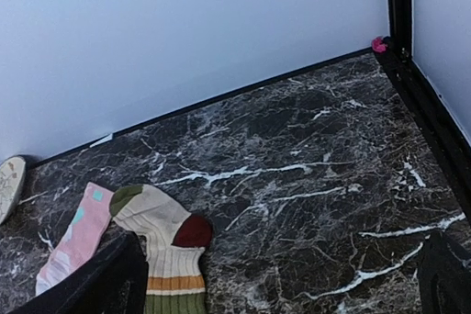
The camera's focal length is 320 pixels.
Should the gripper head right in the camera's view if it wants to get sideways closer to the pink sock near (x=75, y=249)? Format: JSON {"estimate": "no"}
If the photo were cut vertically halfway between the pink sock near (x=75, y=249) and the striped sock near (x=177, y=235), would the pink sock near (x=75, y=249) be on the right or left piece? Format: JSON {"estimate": "left"}
